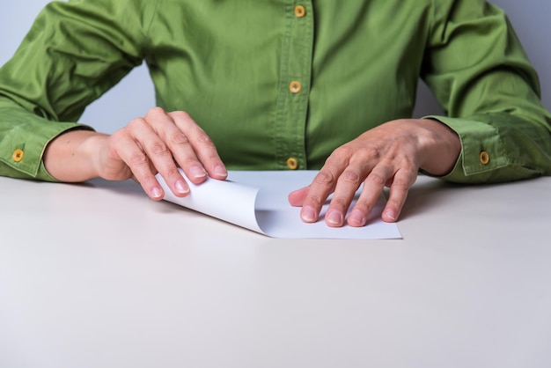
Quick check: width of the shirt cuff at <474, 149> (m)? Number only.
0.072
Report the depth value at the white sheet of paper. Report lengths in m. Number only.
1.117
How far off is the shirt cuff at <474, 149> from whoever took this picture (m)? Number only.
1.231
